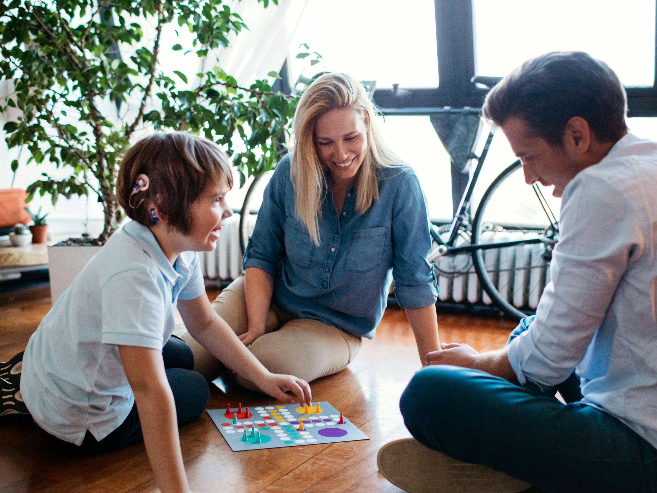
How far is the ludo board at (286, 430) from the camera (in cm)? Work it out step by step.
Edge pixels: (206, 410), (367, 438)
Real size ≈ 38.4 cm
Apparent size = √((367 − 206)² + (438 − 410)²) = 163 px
Focal length ≈ 650 px
Distance from the camera = focal length × real size / apparent size = 650 × 38.4 / 163 = 153.1 cm
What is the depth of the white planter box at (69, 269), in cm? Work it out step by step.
Edge pixels: (101, 247), (52, 303)
Real size ≈ 29.5 cm
Apparent size = √((101 − 52)² + (303 − 247)²) = 74 px
Distance from the camera = focal length × real size / apparent size = 650 × 29.5 / 74 = 259.1 cm
